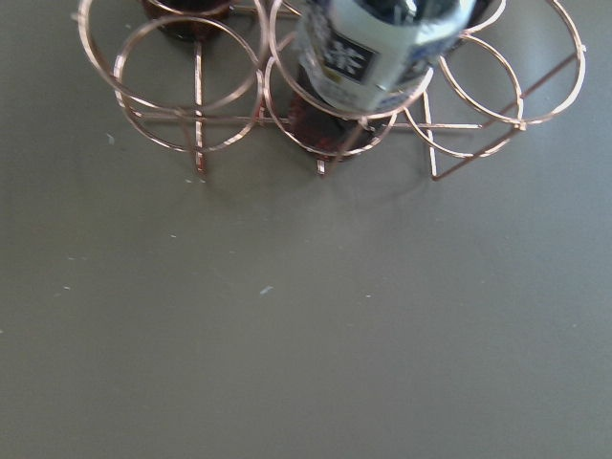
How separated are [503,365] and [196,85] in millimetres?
315

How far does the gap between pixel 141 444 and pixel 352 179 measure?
0.237 meters

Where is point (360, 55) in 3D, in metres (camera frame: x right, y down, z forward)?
(0.023, -0.073, 0.184)

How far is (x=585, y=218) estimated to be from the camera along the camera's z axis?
0.368m

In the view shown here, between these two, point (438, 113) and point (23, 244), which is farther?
point (438, 113)

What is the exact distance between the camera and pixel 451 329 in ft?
1.108

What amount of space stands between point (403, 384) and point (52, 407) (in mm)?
240

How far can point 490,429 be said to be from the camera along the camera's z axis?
13.05 inches

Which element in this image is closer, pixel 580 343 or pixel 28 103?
pixel 28 103

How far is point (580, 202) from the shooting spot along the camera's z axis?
1.212ft

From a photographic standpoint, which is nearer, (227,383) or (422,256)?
(227,383)

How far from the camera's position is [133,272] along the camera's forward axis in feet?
1.016

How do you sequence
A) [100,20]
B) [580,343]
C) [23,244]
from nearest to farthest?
[23,244]
[100,20]
[580,343]

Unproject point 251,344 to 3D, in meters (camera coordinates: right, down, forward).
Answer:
(-0.039, 0.080, 0.315)

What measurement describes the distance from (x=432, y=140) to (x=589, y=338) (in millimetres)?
202

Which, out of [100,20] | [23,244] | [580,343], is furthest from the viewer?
[580,343]

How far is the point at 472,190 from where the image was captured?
1.169 ft

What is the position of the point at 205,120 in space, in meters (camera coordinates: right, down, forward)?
(-0.075, -0.083, 0.329)

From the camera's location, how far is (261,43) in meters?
0.328

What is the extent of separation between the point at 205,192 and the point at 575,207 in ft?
0.984

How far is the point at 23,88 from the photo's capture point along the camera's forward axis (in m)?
0.315

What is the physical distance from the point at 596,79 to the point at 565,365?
24.8 cm

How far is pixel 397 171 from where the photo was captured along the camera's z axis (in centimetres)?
34.9
